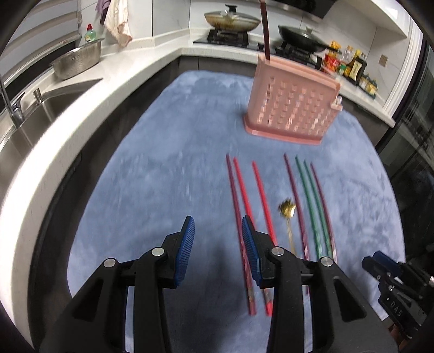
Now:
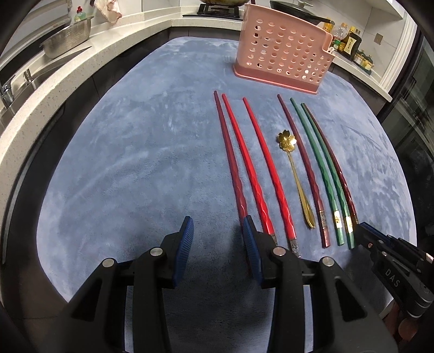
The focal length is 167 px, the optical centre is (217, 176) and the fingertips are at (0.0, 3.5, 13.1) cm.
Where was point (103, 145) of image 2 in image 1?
[128, 207]
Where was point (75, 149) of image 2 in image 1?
[99, 205]
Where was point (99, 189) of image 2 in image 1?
[132, 250]
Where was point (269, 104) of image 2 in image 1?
[275, 166]
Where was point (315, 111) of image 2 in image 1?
[316, 167]
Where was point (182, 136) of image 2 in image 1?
[199, 207]
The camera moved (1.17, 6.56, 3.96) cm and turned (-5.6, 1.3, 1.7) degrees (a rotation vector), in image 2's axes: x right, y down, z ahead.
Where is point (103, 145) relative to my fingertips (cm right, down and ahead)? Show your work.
Match in image 1: (128, 207)
Lens distortion: too large to triangulate
Estimated depth ~ 16.9 cm
Right of the camera ~ -14.1 cm
Down from the camera ~ -3.8 cm
Offset = (right, down, depth) - fingertips = (-14.1, -3.8, 16.9) - (0.0, 3.5, 13.1) = (-14.1, -7.3, 3.8) cm
Between the fingers? no
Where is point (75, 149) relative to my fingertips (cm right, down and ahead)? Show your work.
Match in image 1: (99, 205)
Lens distortion: too large to triangulate
Estimated depth ~ 16.3 cm
Right of the camera ~ -19.3 cm
Down from the camera ~ -3.6 cm
Offset = (right, down, depth) - fingertips = (-19.3, -3.6, 16.3) - (0.0, 3.5, 13.1) = (-19.3, -7.1, 3.2) cm
Between the fingers? no
